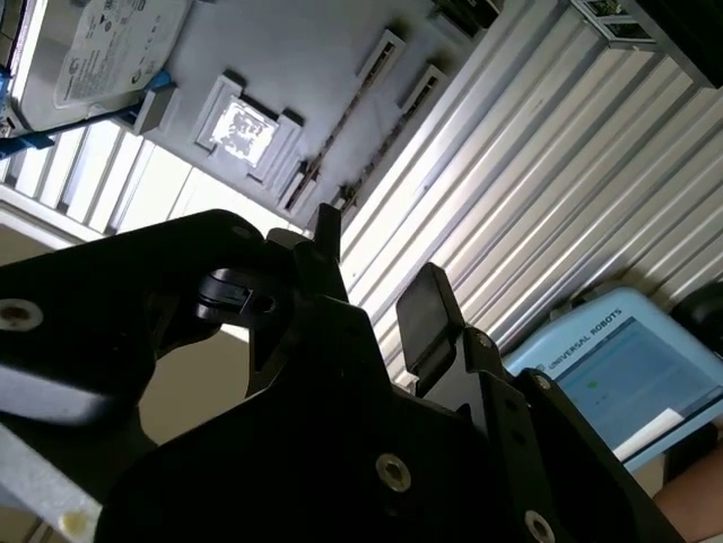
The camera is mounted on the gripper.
### which of the spot at pixel (286,355) and the spot at pixel (433,43) does the camera see from farther away
spot at pixel (433,43)

### i need the depth for the spot at pixel (270,187)
In cm, please. Number only.
34.6

### Please report the distance between the lens and the spot at pixel (379,164). In cm, please. Number only.
34.3

### How far is the spot at pixel (601,369) from where the picture was taken? In cm, please. Number only.
41.6

### Which one's further back, the spot at pixel (685,441) or the spot at pixel (623,28)?
spot at pixel (685,441)

